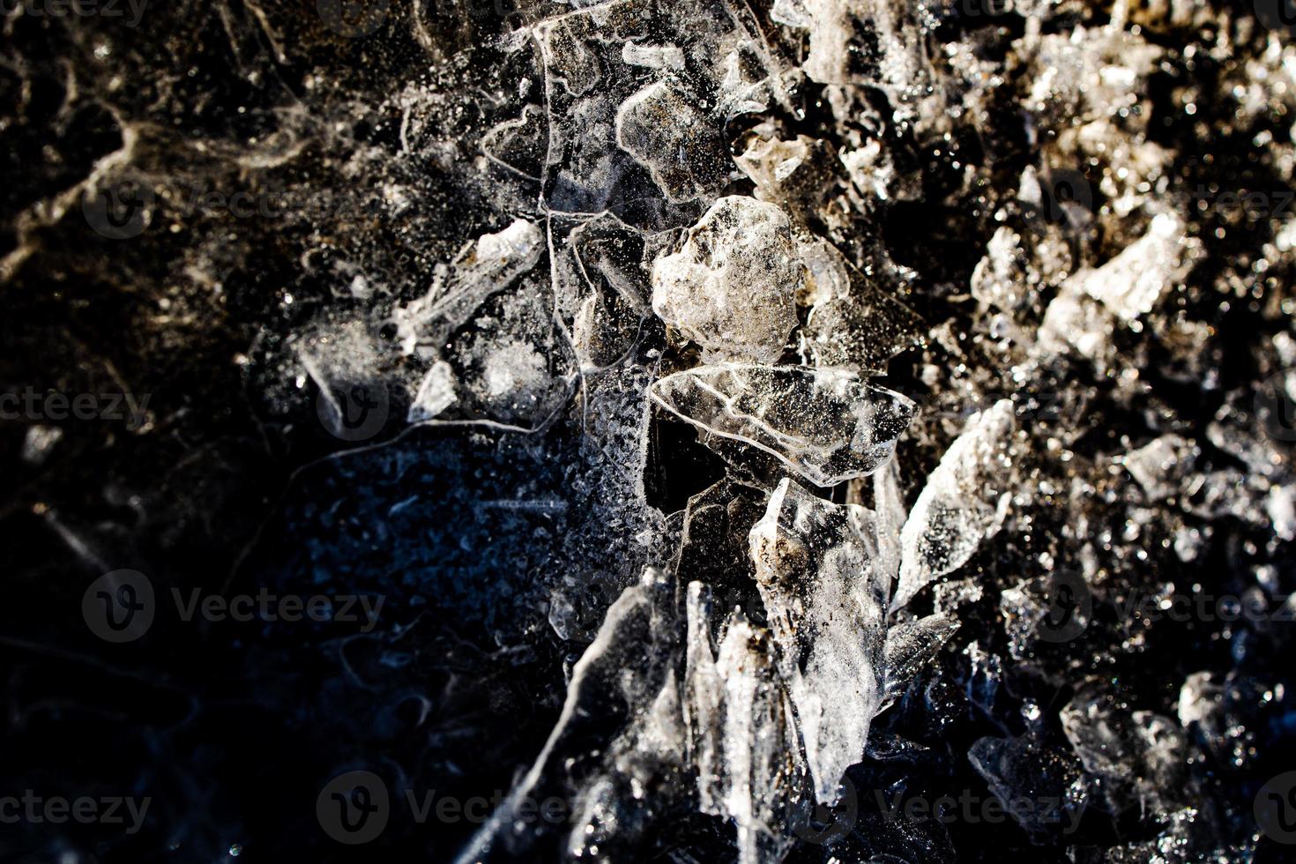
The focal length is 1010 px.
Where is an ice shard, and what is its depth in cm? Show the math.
Location: (792, 413)
Edges: (652, 388), (898, 434)
Size in pixels = √((898 - 652)² + (434 - 388)²) = 250 px
Real size ≈ 6.3 cm
Distance from the camera = focal length · real size / size in pixels = 1010 · 6.3 / 250 = 25.5 cm
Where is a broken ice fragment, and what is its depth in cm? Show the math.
Location: (823, 624)
Edges: (789, 480), (836, 798)
Size in pixels = √((836 - 789)² + (798 - 480)²) = 321 px
Real size ≈ 7.9 cm
Distance from the camera = focal length · real size / size in pixels = 1010 · 7.9 / 321 = 24.9 cm
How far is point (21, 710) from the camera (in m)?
0.195
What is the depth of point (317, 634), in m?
0.220
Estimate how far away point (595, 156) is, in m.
0.255
